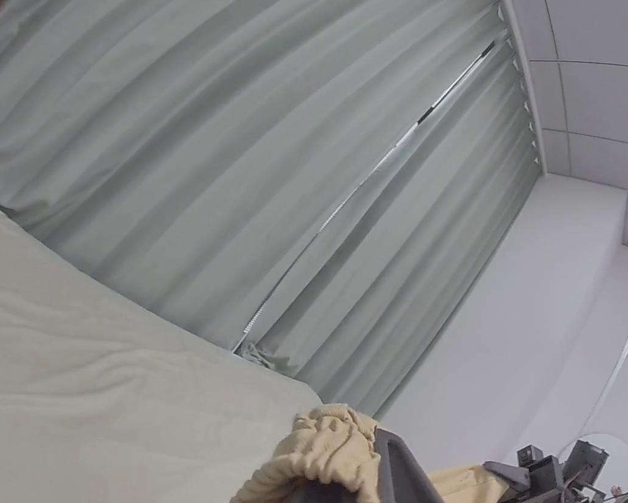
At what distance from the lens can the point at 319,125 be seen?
125.7cm

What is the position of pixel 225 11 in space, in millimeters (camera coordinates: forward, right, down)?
(925, -322, -816)

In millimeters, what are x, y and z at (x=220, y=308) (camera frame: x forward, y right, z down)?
(1299, -396, 234)

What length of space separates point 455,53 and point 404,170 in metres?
0.76

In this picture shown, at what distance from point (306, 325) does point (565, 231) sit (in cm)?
215.6

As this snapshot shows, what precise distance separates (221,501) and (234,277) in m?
0.89

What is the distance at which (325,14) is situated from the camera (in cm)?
108.8

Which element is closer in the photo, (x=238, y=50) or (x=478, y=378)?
(x=238, y=50)

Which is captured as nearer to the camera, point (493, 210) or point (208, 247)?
point (208, 247)

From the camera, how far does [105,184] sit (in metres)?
0.97

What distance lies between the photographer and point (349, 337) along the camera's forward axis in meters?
1.78

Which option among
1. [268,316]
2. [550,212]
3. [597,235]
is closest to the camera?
[268,316]

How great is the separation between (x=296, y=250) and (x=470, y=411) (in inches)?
63.48

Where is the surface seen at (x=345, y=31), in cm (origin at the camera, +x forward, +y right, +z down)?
(114.6, 10.5, -90.4)

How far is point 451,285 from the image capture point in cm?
205.8

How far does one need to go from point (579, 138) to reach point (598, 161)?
0.26m

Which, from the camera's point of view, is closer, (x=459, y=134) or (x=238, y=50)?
(x=238, y=50)

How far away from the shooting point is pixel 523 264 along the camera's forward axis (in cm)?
209.0

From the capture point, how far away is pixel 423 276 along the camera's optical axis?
73.42 inches

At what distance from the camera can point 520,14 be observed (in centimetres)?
146.9

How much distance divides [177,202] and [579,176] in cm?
300.5

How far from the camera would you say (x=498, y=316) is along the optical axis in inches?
79.05

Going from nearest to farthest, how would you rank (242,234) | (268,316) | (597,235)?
(242,234) → (268,316) → (597,235)
